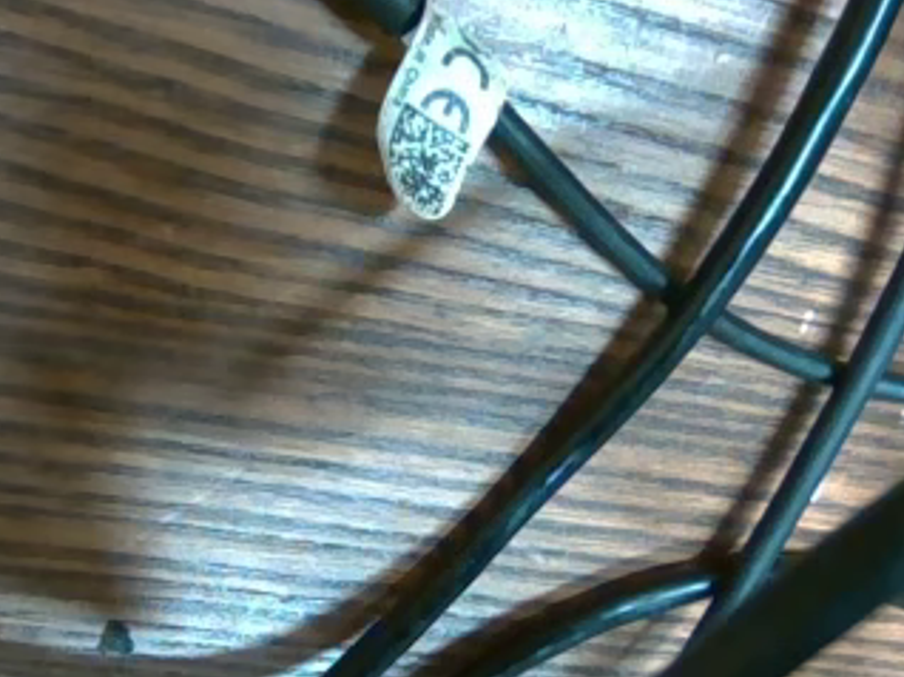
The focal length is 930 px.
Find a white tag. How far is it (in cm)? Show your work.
Position in the image: (444, 95)
Opposite edges: (396, 193), (471, 43)
Apparent span = √((471 - 396)² + (193 - 43)²) = 168 px
Physical span ≈ 1.5 cm
Depth = focal length × physical span / apparent span = 930 × 1.5 / 168 = 8.3 cm
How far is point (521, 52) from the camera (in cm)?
9.6
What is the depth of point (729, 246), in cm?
10.2
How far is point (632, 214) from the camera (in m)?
0.104
